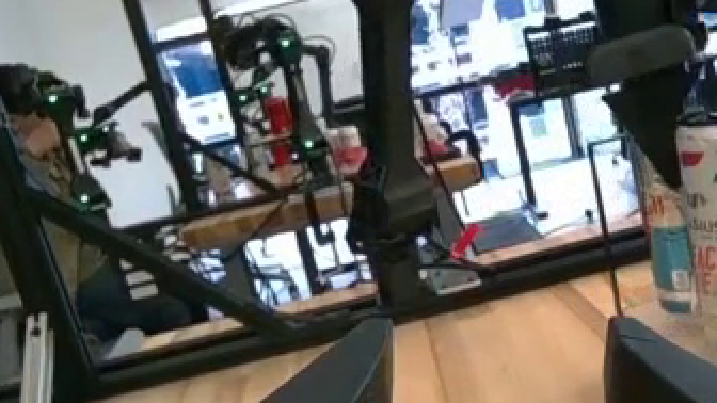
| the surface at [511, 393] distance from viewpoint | 52.6 centimeters. |
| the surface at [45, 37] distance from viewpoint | 288.0 centimeters. |
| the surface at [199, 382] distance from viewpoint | 72.6 centimeters. |
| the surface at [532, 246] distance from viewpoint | 80.7 centimeters. |
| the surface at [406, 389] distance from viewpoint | 58.0 centimeters. |
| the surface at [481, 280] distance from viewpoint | 75.2 centimeters. |
